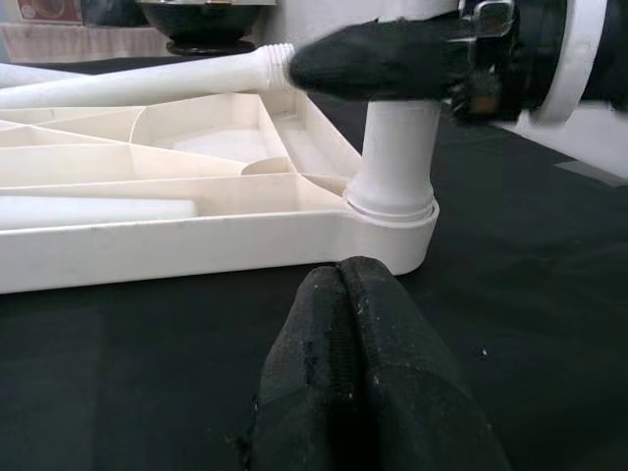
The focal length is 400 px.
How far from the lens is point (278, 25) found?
115.3cm

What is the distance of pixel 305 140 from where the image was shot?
0.409 m

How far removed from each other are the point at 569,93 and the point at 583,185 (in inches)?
11.00

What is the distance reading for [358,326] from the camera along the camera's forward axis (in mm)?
69

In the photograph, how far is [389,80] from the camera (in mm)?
158

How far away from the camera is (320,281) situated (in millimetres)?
83

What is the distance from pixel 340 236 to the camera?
232 mm

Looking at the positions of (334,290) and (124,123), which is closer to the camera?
(334,290)

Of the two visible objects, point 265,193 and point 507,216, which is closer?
point 265,193

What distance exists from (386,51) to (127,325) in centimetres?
17.1

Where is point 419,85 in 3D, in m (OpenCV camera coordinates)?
(0.041, -0.060, 0.159)

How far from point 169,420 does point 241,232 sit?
96mm

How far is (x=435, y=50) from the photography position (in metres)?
0.152

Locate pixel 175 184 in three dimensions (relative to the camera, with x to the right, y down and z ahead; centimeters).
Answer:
(-8.4, -3.0, 23.5)

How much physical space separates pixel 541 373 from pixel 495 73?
135 millimetres

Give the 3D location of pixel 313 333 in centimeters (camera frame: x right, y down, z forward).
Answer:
(-0.1, 1.7, 6.7)

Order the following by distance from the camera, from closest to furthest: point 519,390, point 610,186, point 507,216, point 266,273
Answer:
point 519,390 → point 266,273 → point 507,216 → point 610,186

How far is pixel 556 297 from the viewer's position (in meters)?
0.230

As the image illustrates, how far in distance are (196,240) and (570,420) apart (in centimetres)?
19.1

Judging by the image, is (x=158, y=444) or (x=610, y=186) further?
(x=610, y=186)

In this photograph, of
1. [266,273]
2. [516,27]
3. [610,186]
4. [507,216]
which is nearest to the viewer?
[516,27]

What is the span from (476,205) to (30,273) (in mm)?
308

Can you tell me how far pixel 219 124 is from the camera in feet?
1.361
